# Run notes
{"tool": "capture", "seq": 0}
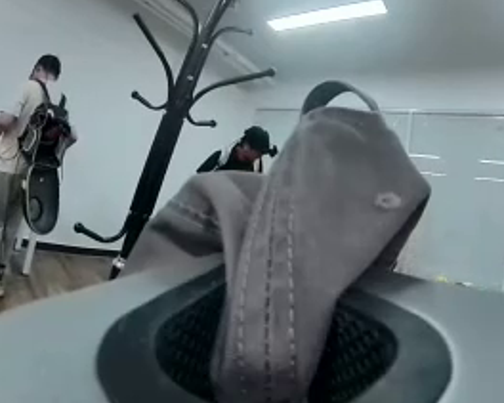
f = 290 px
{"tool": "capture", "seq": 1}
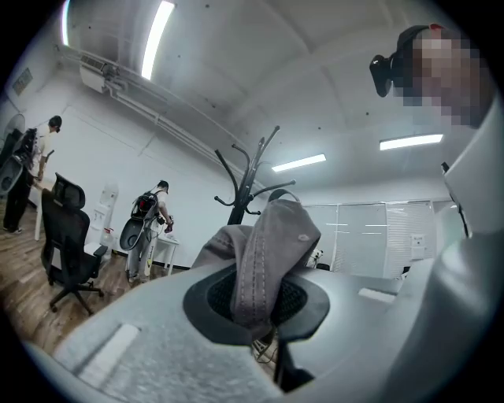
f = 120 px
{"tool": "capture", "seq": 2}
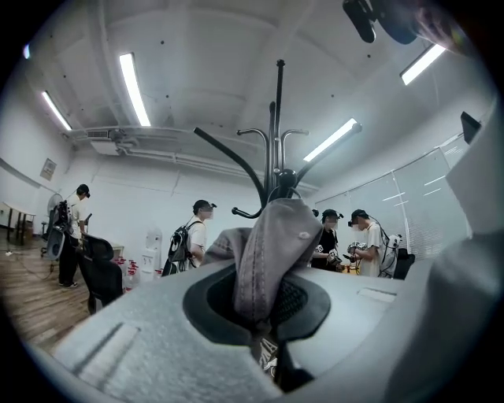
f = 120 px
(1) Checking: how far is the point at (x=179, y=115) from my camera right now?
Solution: roughly 2.28 meters
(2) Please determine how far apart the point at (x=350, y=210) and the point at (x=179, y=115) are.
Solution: roughly 4.76 meters
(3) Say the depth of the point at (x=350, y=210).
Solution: roughly 2.39 meters
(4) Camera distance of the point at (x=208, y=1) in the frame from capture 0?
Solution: roughly 3.26 meters
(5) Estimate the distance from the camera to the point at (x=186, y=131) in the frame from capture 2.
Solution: roughly 1.91 meters
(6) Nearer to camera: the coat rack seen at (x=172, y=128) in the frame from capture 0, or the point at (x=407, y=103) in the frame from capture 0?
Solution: the coat rack seen at (x=172, y=128) in the frame from capture 0
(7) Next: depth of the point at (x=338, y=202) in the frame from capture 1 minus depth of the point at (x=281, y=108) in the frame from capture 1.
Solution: roughly 0.49 meters
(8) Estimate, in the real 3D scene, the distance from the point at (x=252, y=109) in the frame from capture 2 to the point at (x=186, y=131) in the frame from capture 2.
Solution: roughly 1.53 meters
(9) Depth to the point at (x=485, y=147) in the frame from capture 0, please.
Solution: roughly 2.51 meters
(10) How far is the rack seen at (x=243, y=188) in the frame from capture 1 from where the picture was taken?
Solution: roughly 0.52 meters
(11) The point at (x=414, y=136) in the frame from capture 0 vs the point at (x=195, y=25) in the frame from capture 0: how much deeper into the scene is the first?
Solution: roughly 2.29 meters
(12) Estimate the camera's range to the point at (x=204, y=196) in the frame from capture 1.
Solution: roughly 3.04 meters
